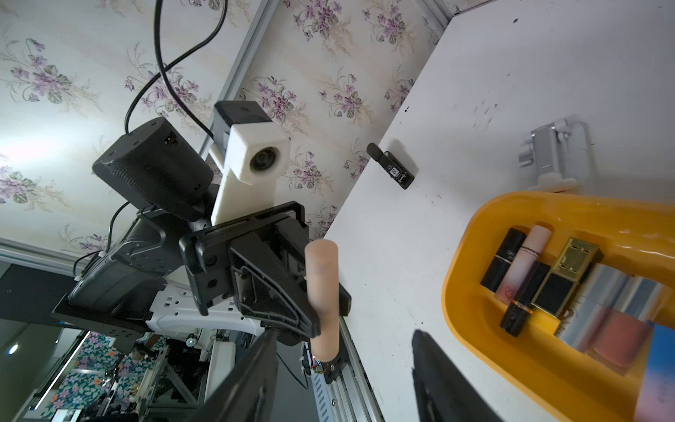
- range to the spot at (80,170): 53.4 cm
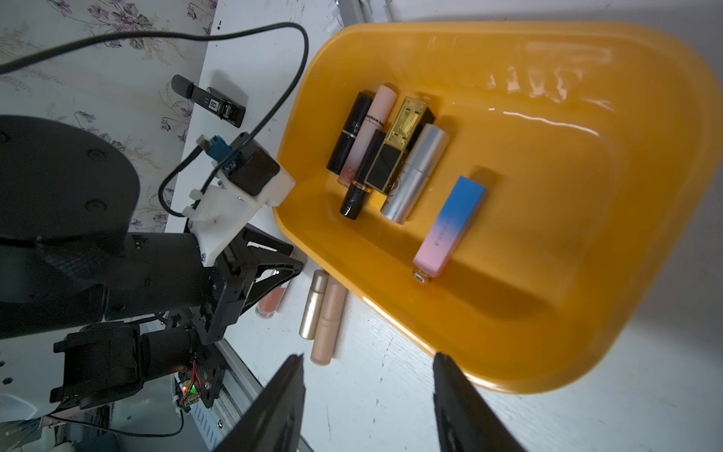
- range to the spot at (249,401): 32.4 cm
